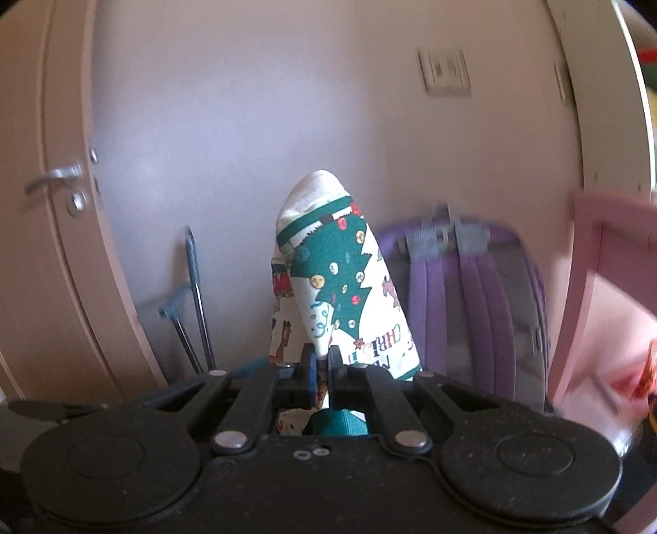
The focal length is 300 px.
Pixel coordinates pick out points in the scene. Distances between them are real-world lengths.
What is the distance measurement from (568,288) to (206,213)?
0.755 m

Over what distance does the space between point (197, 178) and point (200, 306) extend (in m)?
0.255

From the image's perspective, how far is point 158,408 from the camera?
0.218 feet

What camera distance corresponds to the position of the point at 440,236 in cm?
44.5

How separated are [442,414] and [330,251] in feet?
0.280

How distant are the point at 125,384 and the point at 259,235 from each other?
49.2cm

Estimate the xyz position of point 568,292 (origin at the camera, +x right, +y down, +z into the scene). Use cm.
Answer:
(50.9, 2.6, 47.7)

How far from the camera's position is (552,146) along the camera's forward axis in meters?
0.416

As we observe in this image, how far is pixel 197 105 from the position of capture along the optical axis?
0.476 metres

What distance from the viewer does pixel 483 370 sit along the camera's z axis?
384 mm

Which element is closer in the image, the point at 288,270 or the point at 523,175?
the point at 288,270

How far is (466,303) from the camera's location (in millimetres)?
414

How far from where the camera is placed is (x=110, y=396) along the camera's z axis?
596 millimetres

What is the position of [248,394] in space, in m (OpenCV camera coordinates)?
(-0.020, 0.031, 0.076)

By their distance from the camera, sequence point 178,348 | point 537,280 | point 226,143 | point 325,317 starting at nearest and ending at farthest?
point 325,317 → point 537,280 → point 226,143 → point 178,348

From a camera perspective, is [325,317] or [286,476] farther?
[325,317]

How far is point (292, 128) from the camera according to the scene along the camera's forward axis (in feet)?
1.573
